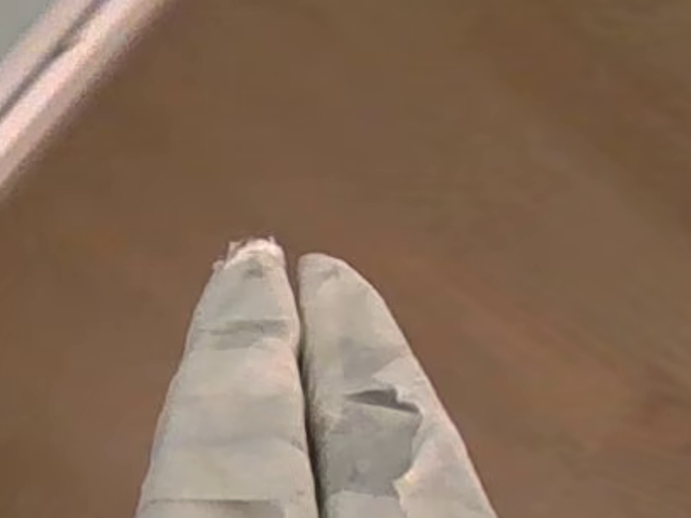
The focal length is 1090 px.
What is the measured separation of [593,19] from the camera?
3.900 feet

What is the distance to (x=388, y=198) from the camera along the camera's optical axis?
3.453 feet

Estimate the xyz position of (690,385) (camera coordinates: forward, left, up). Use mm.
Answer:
(1090, -324, -123)

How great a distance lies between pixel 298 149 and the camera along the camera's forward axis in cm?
104.4

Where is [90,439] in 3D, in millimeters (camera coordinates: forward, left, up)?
(885, 213, -151)

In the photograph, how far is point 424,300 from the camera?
1.028 meters

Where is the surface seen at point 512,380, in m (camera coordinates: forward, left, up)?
(1.029, -0.150, -0.113)

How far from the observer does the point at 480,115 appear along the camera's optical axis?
1113mm

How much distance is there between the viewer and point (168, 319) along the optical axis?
0.943 m

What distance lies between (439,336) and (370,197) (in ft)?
0.480

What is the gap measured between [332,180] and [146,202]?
0.590 ft

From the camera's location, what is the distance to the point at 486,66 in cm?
113.2

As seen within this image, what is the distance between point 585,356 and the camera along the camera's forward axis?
1.062 m

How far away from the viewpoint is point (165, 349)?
932 millimetres
